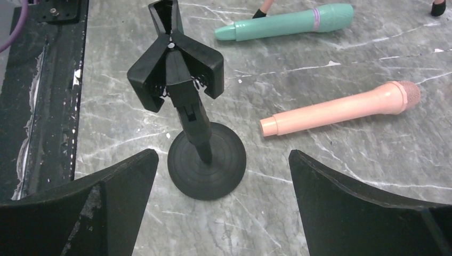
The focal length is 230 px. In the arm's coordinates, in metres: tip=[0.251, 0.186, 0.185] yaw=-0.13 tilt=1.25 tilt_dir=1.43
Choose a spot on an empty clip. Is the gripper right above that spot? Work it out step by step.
Empty clip: pixel (172, 59)
Spot straight below the gripper: (224, 188)
Gap right in the picture ≈ -0.027 m
Gap up in the picture ≈ 0.043 m
Picture right, in the arm's axes = (cos(yaw), sin(yaw)) = (cos(-0.13), sin(-0.13)) = (0.992, -0.130)
Picture up, in the arm's axes = (-sin(yaw), cos(yaw)) = (0.130, 0.992)
Move = gap right × picture right + gap up × picture up = -0.027 × (0.992, -0.130) + 0.043 × (0.130, 0.992) = (-0.021, 0.046) m
Target = tip + move = (0.251, 0.186) + (-0.021, 0.046) = (0.230, 0.232) m
Distance to move = √((-0.021)² + 0.046²) = 0.051 m
Lined up (within 0.02 m)? 0.051 ≥ 0.02, so no
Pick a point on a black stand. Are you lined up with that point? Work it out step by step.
Black stand: pixel (207, 168)
Spot straight below the gripper: (224, 188)
Gap right in the picture ≈ -0.023 m
Gap up in the picture ≈ 0.025 m
Picture right, in the arm's axes = (cos(yaw), sin(yaw)) = (cos(-0.13), sin(-0.13)) = (0.992, -0.130)
Picture up, in the arm's axes = (-sin(yaw), cos(yaw)) = (0.130, 0.992)
Move = gap right × picture right + gap up × picture up = -0.023 × (0.992, -0.130) + 0.025 × (0.130, 0.992) = (-0.020, 0.028) m
Target = tip + move = (0.251, 0.186) + (-0.020, 0.028) = (0.231, 0.214) m
Distance to move = √((-0.020)² + 0.028²) = 0.034 m
Lined up (within 0.02 m)? 0.034 ≥ 0.02, so no
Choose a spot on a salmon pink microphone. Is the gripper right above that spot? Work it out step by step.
Salmon pink microphone: pixel (341, 109)
Spot straight below the gripper: (224, 188)
Gap right in the picture ≈ 0.164 m
Gap up in the picture ≈ 0.105 m
Picture right, in the arm's axes = (cos(yaw), sin(yaw)) = (cos(-0.13), sin(-0.13)) = (0.992, -0.130)
Picture up, in the arm's axes = (-sin(yaw), cos(yaw)) = (0.130, 0.992)
Move = gap right × picture right + gap up × picture up = 0.164 × (0.992, -0.130) + 0.105 × (0.130, 0.992) = (0.176, 0.083) m
Target = tip + move = (0.251, 0.186) + (0.176, 0.083) = (0.427, 0.269) m
Distance to move = √(0.176² + 0.083²) = 0.195 m
Lined up (within 0.02 m)? 0.195 ≥ 0.02, so no
